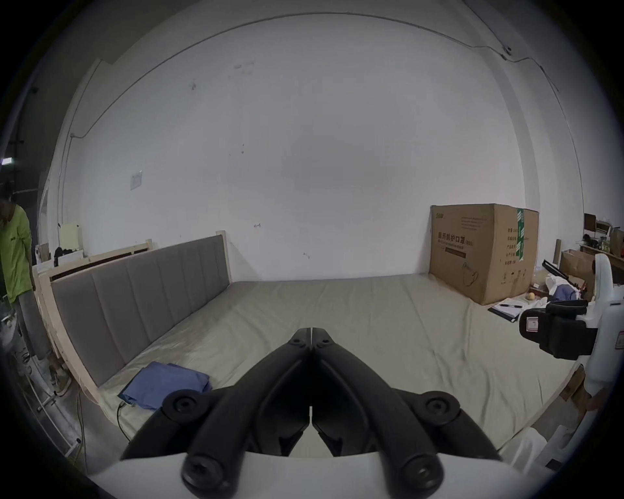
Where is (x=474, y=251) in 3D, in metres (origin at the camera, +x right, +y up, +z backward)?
(0.849, -0.008, -0.721)

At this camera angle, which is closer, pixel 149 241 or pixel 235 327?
pixel 235 327

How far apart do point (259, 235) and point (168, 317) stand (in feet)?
2.617

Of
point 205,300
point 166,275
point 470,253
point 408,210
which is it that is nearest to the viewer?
point 166,275

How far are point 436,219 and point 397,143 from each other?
0.606 m

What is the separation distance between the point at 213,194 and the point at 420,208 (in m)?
1.524

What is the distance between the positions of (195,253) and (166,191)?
895 mm

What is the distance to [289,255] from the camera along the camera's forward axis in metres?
1.271

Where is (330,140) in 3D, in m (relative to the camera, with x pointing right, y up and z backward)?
(0.120, 0.746, -1.114)

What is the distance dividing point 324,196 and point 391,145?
2.037 feet

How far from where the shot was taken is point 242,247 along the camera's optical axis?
1.280 meters

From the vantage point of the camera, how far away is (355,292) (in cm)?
98.4

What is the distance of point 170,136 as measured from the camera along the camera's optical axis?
1.139 m

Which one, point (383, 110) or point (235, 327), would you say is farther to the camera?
point (383, 110)

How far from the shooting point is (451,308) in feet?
2.216

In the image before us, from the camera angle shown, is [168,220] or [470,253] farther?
[168,220]

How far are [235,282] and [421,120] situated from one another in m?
1.882

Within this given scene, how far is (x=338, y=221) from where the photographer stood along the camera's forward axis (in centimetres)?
121.3

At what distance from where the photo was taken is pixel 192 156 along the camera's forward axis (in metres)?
1.171

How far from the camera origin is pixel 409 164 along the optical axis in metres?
1.107

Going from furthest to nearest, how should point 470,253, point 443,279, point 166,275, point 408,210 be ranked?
point 408,210
point 443,279
point 470,253
point 166,275

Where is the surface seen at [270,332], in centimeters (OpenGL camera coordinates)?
(-16.1, -31.5, -65.5)

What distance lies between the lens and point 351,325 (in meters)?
0.679
